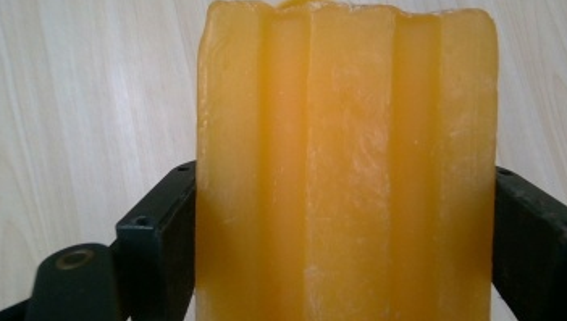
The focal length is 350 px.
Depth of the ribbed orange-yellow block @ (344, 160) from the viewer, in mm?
approx. 75 mm
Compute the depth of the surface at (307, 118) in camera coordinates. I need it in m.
approx. 0.076 m
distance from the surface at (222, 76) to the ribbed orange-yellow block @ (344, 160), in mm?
approx. 32 mm
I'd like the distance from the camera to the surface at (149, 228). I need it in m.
approx. 0.066 m
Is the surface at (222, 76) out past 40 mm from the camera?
yep
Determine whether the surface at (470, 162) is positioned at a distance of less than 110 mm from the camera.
yep
